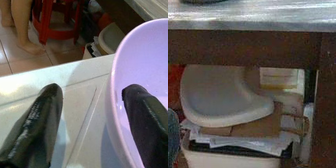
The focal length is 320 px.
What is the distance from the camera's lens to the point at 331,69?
1.689ft

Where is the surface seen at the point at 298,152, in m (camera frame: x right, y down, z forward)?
(0.147, 0.216, 0.993)

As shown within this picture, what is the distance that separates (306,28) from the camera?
1.552ft

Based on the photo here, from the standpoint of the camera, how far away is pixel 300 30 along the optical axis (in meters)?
0.48

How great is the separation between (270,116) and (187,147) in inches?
10.77

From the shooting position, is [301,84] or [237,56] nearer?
[237,56]

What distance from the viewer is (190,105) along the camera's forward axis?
40.07 inches

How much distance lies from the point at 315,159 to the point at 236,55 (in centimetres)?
27.7

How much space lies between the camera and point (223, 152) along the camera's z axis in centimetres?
93.6

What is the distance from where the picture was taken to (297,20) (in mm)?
473

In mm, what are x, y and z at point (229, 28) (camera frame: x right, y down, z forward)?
(-35, -83, 492)

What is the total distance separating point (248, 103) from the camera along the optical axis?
3.303 ft

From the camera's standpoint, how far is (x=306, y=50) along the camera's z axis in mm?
504

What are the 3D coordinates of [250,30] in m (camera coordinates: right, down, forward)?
(-0.003, -0.080, 0.495)

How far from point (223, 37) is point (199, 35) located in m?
0.04

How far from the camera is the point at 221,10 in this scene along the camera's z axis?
52.5cm

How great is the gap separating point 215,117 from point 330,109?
468 millimetres

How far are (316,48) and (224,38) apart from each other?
0.476 feet

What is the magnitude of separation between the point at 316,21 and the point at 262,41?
8.7cm
